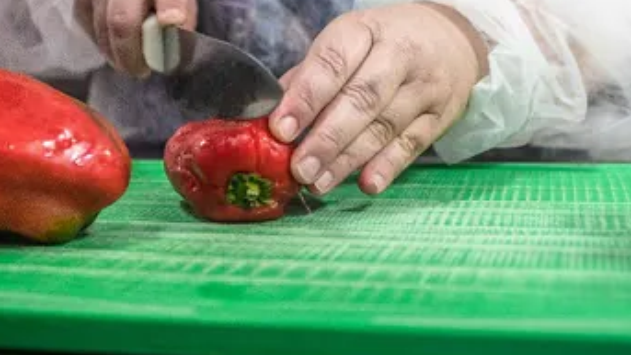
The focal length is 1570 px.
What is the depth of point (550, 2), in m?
0.979
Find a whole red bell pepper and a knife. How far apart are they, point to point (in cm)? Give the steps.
Whole red bell pepper: at (6, 157), depth ≈ 79.6 cm
Knife: at (210, 72), depth ≈ 90.0 cm
Offset across the image ≈ 10.4 cm
Depth offset = 90.0 - 79.6 = 10.4 cm
Distance = √(offset across the image² + depth offset²) = √(10.4² + 10.4²) = 14.7 cm
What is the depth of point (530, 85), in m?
0.940
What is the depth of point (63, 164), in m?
0.796
